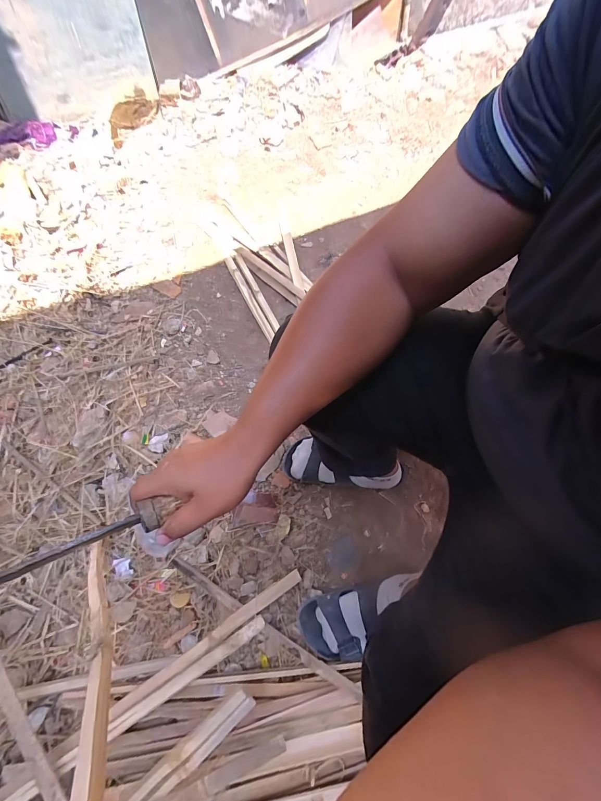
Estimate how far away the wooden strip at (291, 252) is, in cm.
100.8
